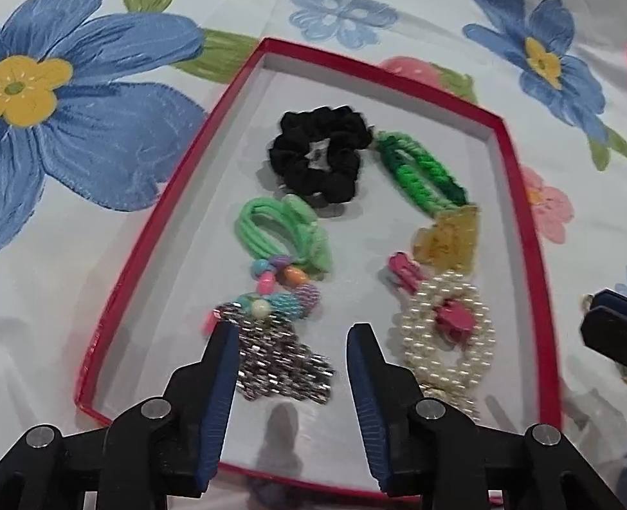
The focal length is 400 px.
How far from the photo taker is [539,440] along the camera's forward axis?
6.6 centimetres

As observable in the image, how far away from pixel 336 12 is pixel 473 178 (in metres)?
0.22

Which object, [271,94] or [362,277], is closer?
[362,277]

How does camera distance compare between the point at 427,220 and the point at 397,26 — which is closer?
the point at 427,220

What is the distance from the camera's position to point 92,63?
0.22 metres

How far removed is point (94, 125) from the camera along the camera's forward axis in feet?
0.66

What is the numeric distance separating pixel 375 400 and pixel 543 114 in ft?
1.36

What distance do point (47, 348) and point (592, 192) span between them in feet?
1.48

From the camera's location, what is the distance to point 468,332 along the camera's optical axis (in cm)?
19.0

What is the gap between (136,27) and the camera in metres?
0.25

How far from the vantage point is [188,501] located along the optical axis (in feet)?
0.40

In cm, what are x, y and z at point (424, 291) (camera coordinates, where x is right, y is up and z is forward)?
(5.5, -1.8, 18.9)

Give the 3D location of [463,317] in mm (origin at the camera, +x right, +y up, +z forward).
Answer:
(76, -32, 191)

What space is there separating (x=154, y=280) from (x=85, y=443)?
0.11m

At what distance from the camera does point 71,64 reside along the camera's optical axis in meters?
0.22

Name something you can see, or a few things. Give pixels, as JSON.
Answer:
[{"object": "silver chain", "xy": [279, 358]}]

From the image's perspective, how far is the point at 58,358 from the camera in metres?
0.14

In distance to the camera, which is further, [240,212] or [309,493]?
[240,212]
